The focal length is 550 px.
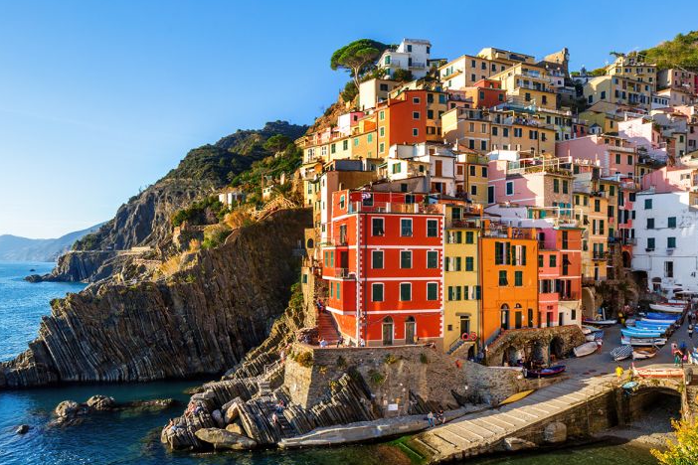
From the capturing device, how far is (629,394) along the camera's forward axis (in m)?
36.9

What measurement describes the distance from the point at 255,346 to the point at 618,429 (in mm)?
39766

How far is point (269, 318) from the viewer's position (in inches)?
2528

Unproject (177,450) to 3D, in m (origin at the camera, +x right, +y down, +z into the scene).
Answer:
(-11.24, 14.43, 36.34)

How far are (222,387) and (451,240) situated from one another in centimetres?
2129

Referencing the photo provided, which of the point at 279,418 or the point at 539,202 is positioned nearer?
the point at 279,418

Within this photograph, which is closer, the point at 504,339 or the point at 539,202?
the point at 504,339

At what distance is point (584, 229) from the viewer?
2069 inches

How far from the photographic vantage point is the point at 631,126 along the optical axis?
78259 mm

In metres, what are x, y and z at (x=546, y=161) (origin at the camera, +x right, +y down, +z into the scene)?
(19.82, -7.08, 54.29)

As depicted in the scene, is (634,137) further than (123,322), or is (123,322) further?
(634,137)

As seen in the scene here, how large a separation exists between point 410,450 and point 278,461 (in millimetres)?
8164

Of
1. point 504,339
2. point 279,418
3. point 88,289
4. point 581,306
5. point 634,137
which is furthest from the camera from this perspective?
point 634,137

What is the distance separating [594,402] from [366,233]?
19.8 metres

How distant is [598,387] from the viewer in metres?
37.1

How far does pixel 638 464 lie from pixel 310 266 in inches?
1300

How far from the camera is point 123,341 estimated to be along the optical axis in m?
59.8

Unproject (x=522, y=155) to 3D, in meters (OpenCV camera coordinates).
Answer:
(20.11, -8.84, 62.84)

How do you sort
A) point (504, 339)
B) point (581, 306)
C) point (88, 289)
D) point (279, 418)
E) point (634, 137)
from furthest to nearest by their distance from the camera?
1. point (634, 137)
2. point (88, 289)
3. point (581, 306)
4. point (504, 339)
5. point (279, 418)

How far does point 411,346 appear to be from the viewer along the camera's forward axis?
3911 cm

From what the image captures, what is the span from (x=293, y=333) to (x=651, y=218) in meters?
41.1

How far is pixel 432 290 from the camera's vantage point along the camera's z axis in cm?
4177

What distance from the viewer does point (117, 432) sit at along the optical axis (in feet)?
134
